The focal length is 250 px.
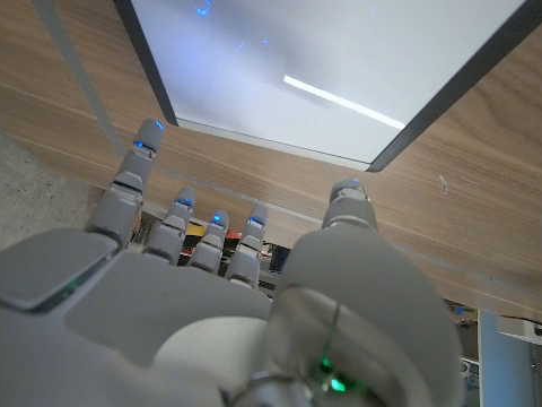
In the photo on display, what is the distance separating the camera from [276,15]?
13.7cm

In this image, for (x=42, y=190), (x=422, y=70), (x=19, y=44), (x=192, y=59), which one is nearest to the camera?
(x=422, y=70)

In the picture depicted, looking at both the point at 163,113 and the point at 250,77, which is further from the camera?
the point at 163,113

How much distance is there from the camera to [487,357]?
5.200ft

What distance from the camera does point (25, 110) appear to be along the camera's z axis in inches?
12.31

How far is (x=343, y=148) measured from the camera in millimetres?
228

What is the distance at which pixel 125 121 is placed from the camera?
284 mm

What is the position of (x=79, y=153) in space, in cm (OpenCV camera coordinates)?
(-34.0, -8.2, 41.2)

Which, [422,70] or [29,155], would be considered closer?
[422,70]

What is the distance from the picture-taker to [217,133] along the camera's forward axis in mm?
250

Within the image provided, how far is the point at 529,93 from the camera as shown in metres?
0.165

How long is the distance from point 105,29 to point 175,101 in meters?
0.065

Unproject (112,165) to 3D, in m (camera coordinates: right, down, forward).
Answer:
(-0.287, -0.063, 0.425)

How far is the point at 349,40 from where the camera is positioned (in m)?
0.142

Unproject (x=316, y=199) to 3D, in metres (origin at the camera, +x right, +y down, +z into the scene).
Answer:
(0.062, -0.005, 0.362)

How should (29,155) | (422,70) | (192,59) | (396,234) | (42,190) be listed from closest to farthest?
(422,70), (192,59), (396,234), (29,155), (42,190)

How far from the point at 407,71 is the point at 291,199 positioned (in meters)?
0.242

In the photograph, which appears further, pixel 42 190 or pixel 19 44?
pixel 42 190

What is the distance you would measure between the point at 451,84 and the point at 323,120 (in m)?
0.077

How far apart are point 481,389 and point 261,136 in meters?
2.042

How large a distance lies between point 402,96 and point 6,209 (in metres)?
0.675

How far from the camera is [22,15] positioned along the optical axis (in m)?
0.179

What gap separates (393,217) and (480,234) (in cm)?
10.4
